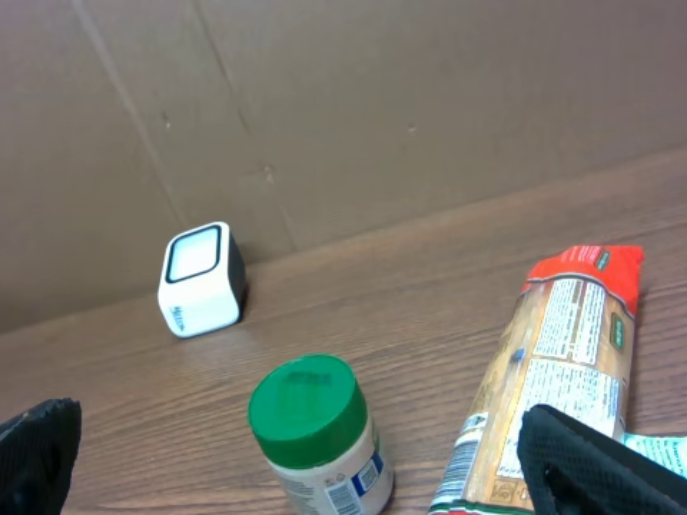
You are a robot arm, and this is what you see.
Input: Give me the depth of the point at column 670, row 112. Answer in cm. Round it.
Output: 55 cm
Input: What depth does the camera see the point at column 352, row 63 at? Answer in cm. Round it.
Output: 54 cm
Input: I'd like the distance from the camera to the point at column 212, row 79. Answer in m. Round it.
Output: 0.55 m
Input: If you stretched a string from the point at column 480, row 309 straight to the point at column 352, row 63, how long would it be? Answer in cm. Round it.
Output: 31 cm
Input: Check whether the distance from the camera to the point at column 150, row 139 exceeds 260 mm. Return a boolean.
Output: true
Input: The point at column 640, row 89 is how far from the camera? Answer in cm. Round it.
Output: 54 cm
